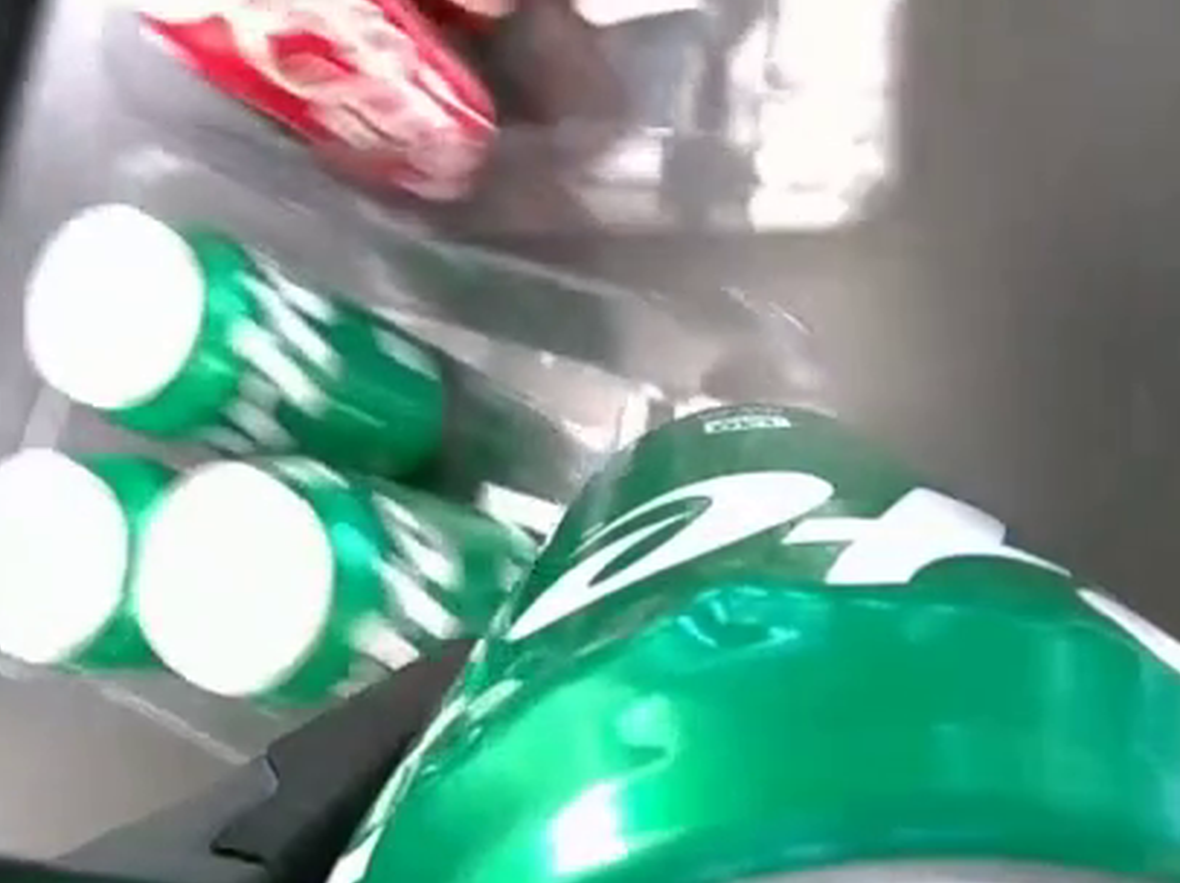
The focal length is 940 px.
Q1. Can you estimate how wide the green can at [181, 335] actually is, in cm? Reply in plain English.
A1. Just about 5.8 cm.

